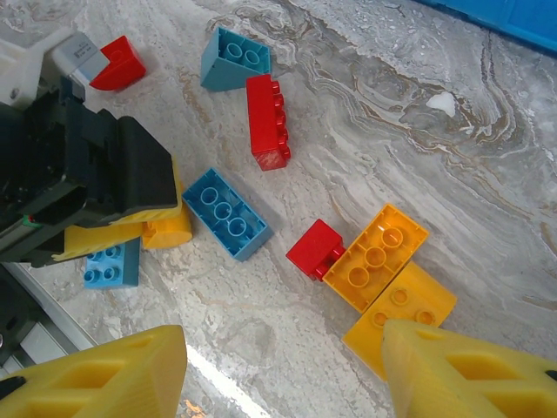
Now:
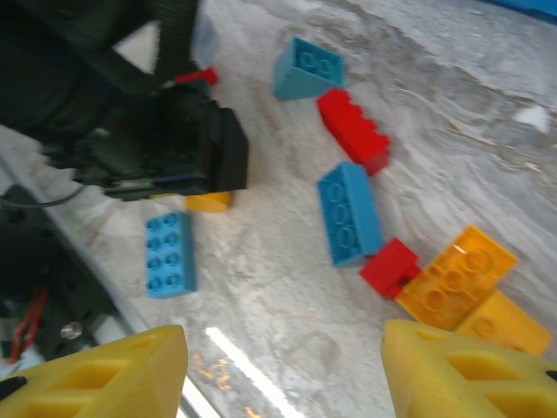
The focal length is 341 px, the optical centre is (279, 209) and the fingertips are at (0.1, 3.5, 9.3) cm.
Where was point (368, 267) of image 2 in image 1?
[296, 251]
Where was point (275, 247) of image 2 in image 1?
[209, 238]
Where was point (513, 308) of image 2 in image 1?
[427, 279]
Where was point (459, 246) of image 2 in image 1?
[379, 224]
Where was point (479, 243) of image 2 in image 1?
[397, 221]
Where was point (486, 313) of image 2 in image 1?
[400, 284]
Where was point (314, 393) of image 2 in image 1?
[251, 378]
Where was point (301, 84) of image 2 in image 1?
[228, 74]
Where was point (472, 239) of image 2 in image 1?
[390, 217]
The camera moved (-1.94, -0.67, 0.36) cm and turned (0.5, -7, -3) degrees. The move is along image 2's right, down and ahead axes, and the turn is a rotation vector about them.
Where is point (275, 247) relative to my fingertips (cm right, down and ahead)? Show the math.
Match in image 1: (209, 238)
Lens distortion: small
Corrected for the turn = (209, 238) rotated by (-0.5, 7, 3) degrees = (250, 238)
Parallax in x = 250 − 275 = -25 px
Pixels from centre = 250 − 279 = -29 px
Depth = (focal length × move right − pixels from centre × move ahead) ÷ parallax = (341 × (-1.94) − (-29) × 0.36) ÷ (-25) = (-661.54 − (-10.44)) ÷ (-25) = -651.1 ÷ (-25) = 26.0 cm
Right of the camera = (x − centre x) × depth ÷ focal length = (275 − 279) × 26.0 ÷ 341 = -0.3 cm
Down from the camera = (y − centre y) × depth ÷ focal length = (247 − 209) × 26.0 ÷ 341 = 2.9 cm
From the fingertips = (right, down, depth) − fingertips = (-0.3, 2.9, 26.0) − (0.1, 3.5, 9.3) = (-0.4, -0.6, 16.7) cm
Between the fingers? no
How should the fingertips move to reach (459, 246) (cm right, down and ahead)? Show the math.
Match in image 1: (379, 224)
Lens distortion: small
Corrected for the turn = (379, 224) rotated by (-0.5, 7, 3) degrees = (425, 234)
Parallax in x = 425 − 459 = -34 px
Pixels from centre = 425 − 279 = 146 px
Depth = (focal length × move right − pixels from centre × move ahead) ÷ parallax = (341 × (-1.94) − 146 × 0.36) ÷ (-34) = (-661.54 − 52.56) ÷ (-34) = -714.1 ÷ (-34) = 21.0 cm
Right of the camera = (x − centre x) × depth ÷ focal length = (459 − 279) × 21.0 ÷ 341 = 11.1 cm
Down from the camera = (y − centre y) × depth ÷ focal length = (246 − 209) × 21.0 ÷ 341 = 2.3 cm
From the fingertips = (right, down, depth) − fingertips = (11.1, 2.3, 21.0) − (0.1, 3.5, 9.3) = (11.0, -1.2, 11.7) cm
Between the fingers? no
